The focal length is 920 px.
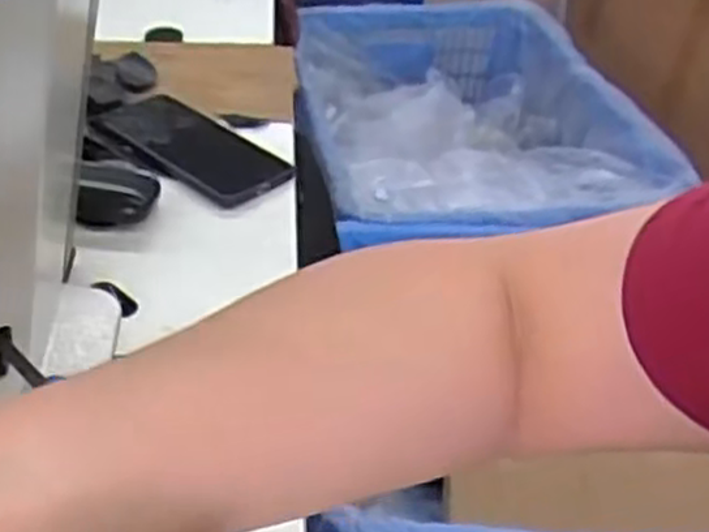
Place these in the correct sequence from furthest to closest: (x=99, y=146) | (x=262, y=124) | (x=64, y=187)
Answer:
(x=262, y=124) → (x=99, y=146) → (x=64, y=187)

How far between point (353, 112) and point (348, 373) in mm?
1361

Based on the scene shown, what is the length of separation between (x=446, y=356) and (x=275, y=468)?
68 mm

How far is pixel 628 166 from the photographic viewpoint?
126.6 cm

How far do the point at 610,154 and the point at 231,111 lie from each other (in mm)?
647

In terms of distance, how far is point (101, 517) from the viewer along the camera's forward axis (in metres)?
0.250

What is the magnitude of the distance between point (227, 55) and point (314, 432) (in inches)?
28.95

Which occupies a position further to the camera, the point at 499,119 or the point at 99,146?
the point at 499,119

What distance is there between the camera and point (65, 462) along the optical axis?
9.31 inches

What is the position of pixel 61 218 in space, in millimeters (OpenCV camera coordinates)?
(-215, -35, 651)

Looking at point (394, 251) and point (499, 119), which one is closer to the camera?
point (394, 251)

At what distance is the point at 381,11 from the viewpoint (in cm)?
182.5

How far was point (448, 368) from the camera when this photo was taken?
12.39 inches

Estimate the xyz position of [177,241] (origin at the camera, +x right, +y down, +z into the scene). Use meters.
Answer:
(-0.132, -0.018, 0.671)

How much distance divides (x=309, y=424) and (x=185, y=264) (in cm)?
38.1

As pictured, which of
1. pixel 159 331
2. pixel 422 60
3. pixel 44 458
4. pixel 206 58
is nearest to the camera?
pixel 44 458

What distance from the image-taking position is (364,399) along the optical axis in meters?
0.300

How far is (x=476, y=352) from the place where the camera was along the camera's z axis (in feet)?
1.050

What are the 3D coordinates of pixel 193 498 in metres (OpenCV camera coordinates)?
(-0.049, 0.070, 0.273)

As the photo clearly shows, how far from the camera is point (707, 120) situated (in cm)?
163.6

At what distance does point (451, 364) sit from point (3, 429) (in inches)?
5.95

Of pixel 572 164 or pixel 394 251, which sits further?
pixel 572 164

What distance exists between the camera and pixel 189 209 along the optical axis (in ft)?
2.284
